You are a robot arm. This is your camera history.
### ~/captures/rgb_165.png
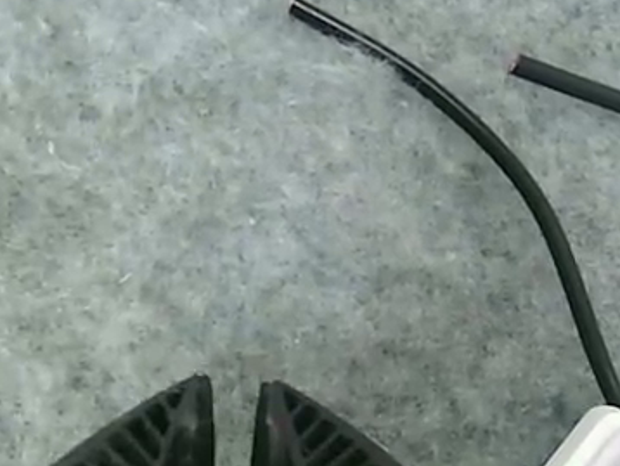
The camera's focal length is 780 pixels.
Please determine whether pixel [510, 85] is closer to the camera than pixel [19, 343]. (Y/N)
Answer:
N
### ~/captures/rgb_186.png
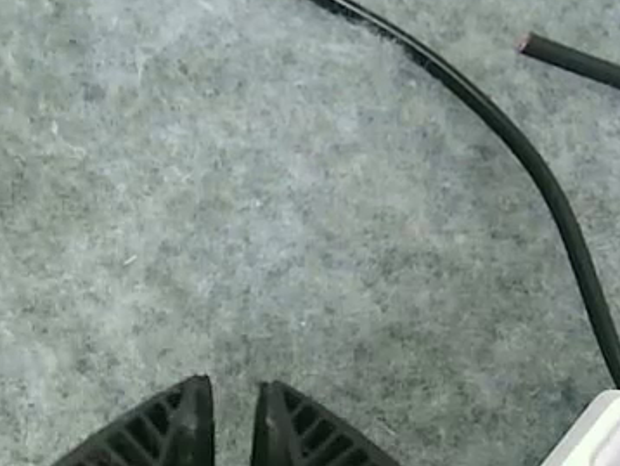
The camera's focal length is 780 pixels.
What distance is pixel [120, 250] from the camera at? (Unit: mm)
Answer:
I'd estimate 160 mm.
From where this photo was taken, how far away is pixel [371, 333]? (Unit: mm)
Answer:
About 168 mm from the camera.
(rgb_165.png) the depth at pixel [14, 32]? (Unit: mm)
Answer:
Maybe 170 mm.
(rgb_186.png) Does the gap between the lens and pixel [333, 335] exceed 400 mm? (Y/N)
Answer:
N
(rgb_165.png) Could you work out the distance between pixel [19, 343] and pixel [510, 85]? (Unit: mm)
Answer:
Around 129 mm, point to point.
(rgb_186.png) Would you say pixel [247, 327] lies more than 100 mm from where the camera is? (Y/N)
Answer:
Y
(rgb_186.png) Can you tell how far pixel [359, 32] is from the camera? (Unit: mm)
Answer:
It's roughly 185 mm from the lens.
